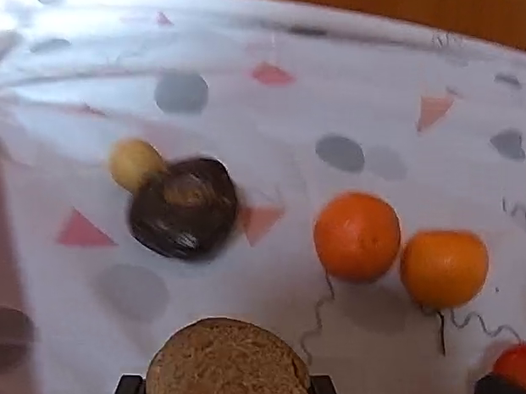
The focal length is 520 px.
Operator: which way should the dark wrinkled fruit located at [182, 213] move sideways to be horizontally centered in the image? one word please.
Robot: Right.
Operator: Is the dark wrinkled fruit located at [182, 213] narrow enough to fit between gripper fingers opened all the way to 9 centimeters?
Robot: Yes.
